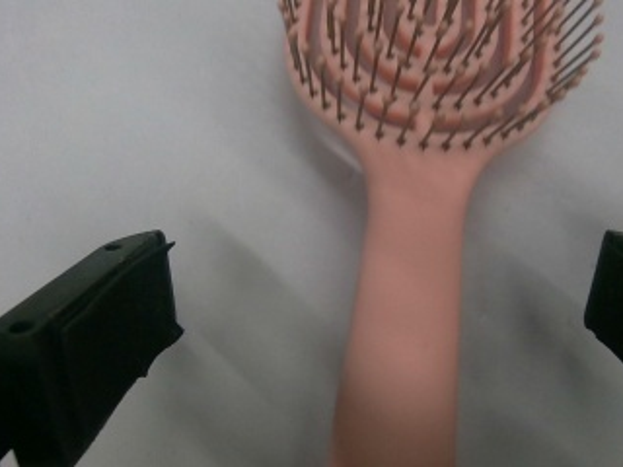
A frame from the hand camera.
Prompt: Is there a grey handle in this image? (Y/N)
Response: N

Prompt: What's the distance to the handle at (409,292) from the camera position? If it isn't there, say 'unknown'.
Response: ~8.3 cm

